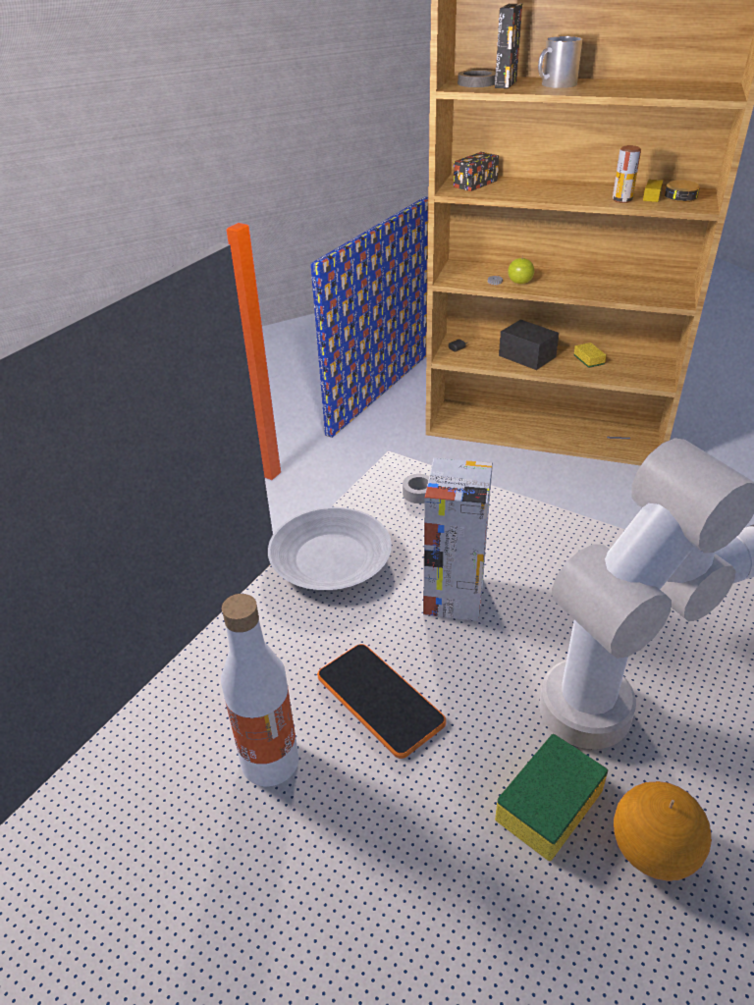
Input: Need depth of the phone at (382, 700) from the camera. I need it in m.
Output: around 0.852 m
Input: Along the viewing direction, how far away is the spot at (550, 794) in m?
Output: around 0.727 m
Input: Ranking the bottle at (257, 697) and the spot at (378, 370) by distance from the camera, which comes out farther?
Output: the spot at (378, 370)
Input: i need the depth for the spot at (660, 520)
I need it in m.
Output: around 0.692 m
